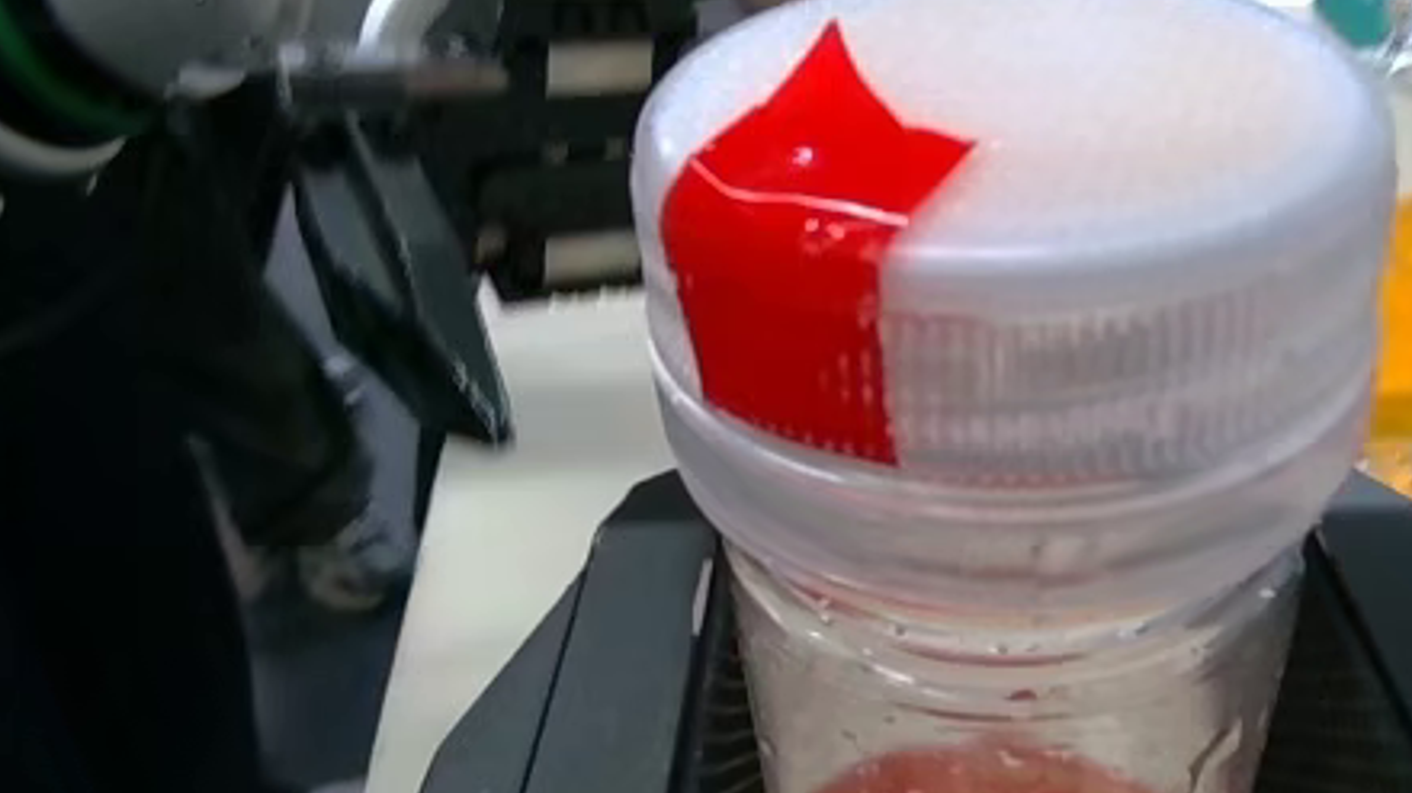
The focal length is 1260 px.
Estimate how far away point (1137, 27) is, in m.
0.07
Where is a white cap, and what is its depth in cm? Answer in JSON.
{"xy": [1108, 341], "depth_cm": 5.4}
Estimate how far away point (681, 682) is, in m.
0.07
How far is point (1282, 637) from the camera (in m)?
0.07
